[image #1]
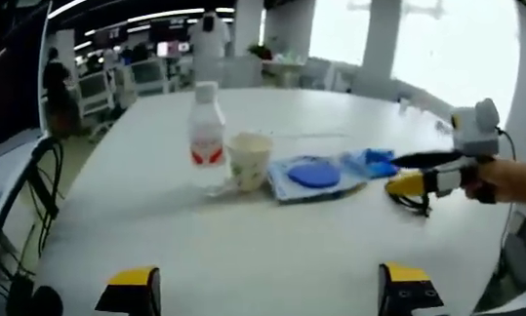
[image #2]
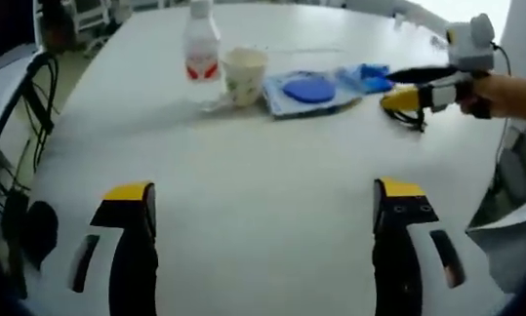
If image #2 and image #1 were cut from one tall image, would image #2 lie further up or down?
down
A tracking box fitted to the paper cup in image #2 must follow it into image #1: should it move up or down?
down
